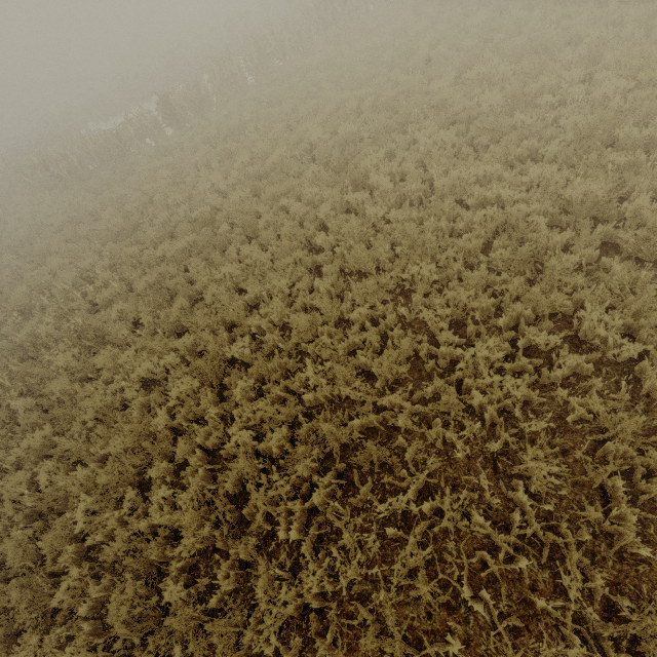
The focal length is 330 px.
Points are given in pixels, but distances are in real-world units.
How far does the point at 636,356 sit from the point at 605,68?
8.43 meters

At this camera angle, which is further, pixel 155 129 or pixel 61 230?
pixel 155 129

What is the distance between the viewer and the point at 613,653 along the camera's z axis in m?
2.79

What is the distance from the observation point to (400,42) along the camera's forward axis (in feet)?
44.5

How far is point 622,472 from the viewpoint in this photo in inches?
148

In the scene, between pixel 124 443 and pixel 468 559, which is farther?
pixel 124 443

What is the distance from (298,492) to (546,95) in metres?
10.1

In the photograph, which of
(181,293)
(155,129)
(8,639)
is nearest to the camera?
(8,639)

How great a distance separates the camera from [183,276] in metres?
8.96

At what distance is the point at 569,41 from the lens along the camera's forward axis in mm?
9617

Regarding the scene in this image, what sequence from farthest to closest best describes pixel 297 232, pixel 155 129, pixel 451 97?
pixel 155 129 → pixel 451 97 → pixel 297 232

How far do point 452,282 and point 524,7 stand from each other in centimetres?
1365

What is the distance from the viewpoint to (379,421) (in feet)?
16.4

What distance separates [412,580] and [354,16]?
24776mm

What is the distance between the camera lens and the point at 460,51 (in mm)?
11641

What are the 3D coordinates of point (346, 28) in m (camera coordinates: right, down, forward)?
(0.97, -16.25, 17.78)

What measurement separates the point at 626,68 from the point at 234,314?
10390mm

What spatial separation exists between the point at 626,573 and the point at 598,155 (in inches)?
286

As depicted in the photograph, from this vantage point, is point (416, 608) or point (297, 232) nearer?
point (416, 608)

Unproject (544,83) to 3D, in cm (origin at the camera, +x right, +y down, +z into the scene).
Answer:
(527, -597, 801)

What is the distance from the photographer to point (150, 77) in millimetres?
28344

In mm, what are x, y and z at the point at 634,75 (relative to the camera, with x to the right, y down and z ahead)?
(6814, -5627, 7305)

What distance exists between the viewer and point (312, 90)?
13.7 m
